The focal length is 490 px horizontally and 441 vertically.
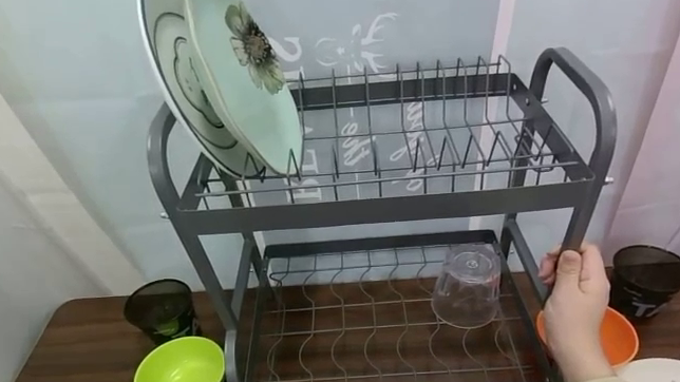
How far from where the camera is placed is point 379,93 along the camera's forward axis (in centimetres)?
58.1

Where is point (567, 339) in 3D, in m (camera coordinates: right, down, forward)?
(0.204, 0.148, 0.422)

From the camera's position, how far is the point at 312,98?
578mm

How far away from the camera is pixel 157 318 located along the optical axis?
0.669 m

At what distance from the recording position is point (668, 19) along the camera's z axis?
0.526 m

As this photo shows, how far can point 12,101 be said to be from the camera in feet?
1.859

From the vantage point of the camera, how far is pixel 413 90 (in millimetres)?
567

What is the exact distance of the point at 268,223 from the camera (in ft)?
1.373

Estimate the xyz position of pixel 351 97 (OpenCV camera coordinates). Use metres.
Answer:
(0.013, -0.117, 0.577)

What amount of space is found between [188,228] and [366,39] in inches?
11.48

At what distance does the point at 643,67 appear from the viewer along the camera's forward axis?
55.5 cm

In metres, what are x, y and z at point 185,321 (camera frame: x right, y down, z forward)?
(-0.207, 0.194, 0.631)

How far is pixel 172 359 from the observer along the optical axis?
0.603 meters
